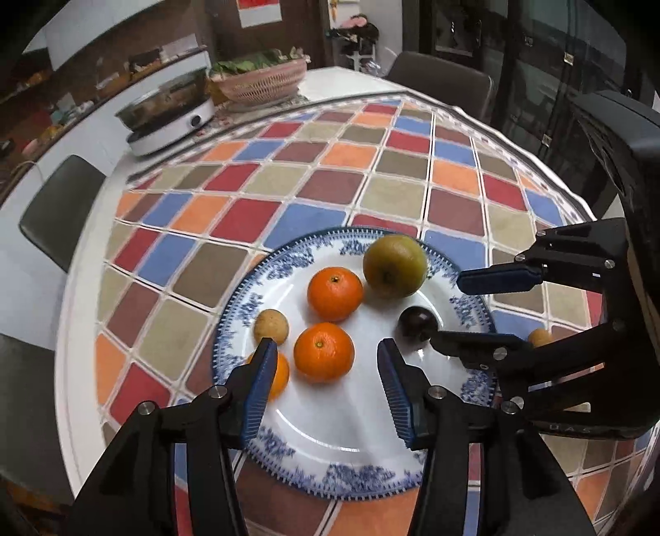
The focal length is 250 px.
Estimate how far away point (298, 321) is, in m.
0.20
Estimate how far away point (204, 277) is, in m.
0.23
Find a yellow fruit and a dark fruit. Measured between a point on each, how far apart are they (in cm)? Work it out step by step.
Yellow fruit: pixel (395, 261), depth ≈ 16.9 cm
Dark fruit: pixel (418, 323), depth ≈ 16.4 cm
Gap across the image ≈ 4.5 cm
Depth gap = 16.9 - 16.4 = 0.5 cm
Total distance = √(gap across the image² + depth gap²) = √(4.5² + 0.5²) = 4.5 cm
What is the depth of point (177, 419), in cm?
6.4
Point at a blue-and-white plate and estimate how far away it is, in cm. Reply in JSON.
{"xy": [328, 440], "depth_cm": 14.5}
